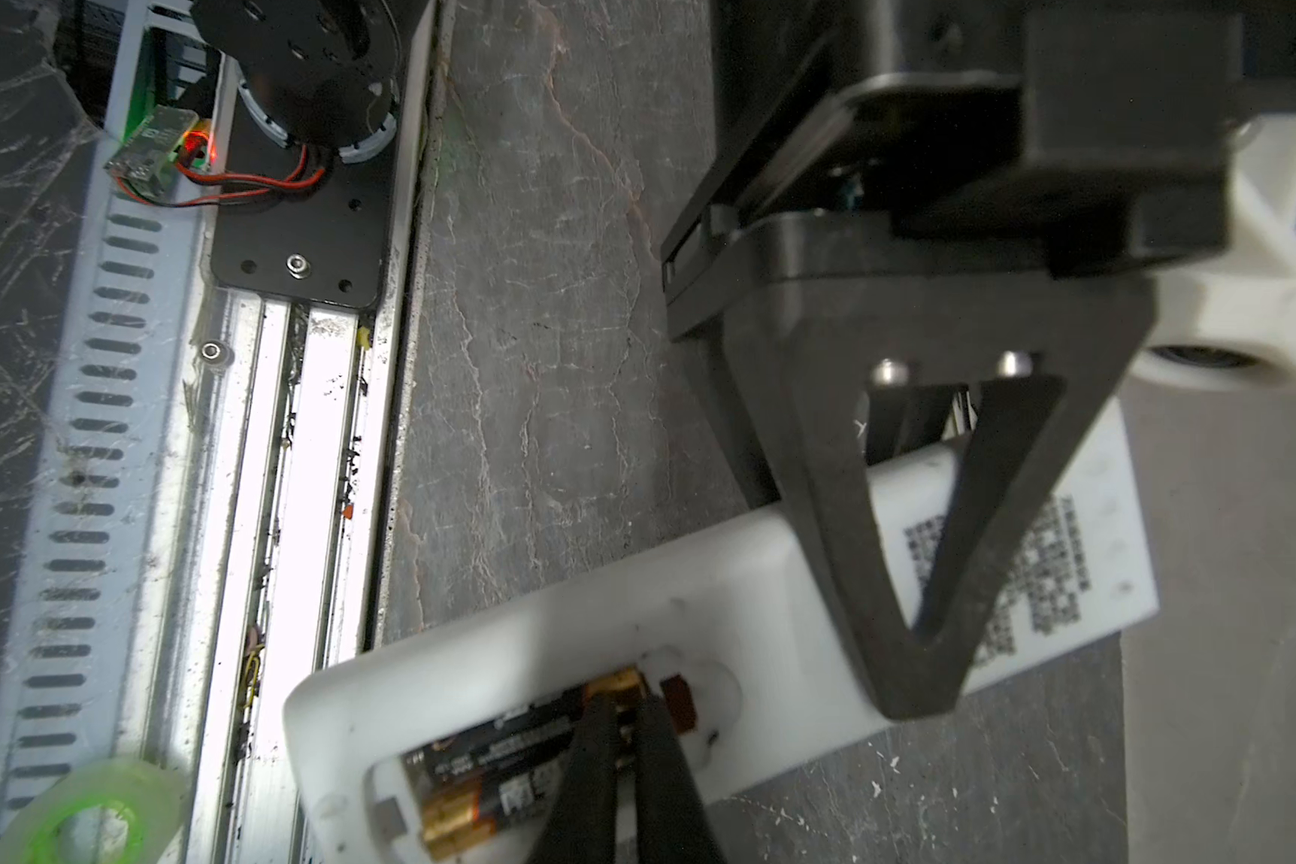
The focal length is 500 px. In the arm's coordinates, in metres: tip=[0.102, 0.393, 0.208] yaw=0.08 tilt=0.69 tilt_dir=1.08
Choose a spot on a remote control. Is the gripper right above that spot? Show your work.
Remote control: pixel (718, 571)
Where the gripper would land: (472, 563)
Gap right in the picture ≈ 0.016 m
Gap up in the picture ≈ 0.026 m
Picture right, in the arm's axes = (cos(yaw), sin(yaw)) = (cos(0.08), sin(0.08)) = (0.997, 0.080)
Picture up, in the arm's axes = (-sin(yaw), cos(yaw)) = (-0.080, 0.997)
Move = gap right × picture right + gap up × picture up = 0.016 × (0.997, 0.080) + 0.026 × (-0.080, 0.997) = (0.014, 0.027) m
Goal = tip + move = (0.102, 0.393) + (0.014, 0.027) = (0.116, 0.420) m
Length of the move = √(0.014² + 0.027²) = 0.030 m
Lined up (within 0.02 m)? 0.030 ≥ 0.02, so no
